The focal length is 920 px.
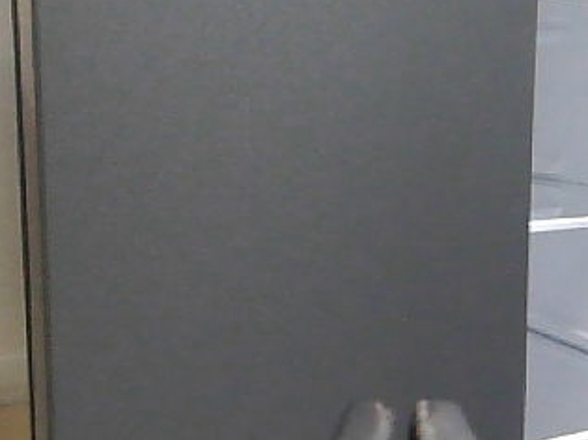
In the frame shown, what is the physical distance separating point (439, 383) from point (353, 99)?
0.257 meters

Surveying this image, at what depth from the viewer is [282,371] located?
0.735 m

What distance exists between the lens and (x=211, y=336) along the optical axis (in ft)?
2.321

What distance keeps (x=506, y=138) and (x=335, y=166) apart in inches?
6.17

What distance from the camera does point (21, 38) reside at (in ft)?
2.129

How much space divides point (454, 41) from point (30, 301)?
379 mm

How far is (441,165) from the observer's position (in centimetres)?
75.5

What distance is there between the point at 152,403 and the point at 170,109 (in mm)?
216

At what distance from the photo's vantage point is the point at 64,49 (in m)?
0.644

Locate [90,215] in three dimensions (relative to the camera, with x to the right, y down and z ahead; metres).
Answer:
(-0.140, -0.003, 0.663)

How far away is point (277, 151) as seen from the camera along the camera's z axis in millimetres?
707

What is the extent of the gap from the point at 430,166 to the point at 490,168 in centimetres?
5.6

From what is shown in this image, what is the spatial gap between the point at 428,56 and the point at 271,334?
255mm

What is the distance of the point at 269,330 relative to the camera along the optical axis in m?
0.724

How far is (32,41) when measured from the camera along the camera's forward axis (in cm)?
64.0

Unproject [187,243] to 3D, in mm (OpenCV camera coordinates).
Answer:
(-77, 17, 692)

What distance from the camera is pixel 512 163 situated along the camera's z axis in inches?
30.48

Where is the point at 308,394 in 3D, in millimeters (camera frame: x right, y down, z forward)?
(12, 141, 747)
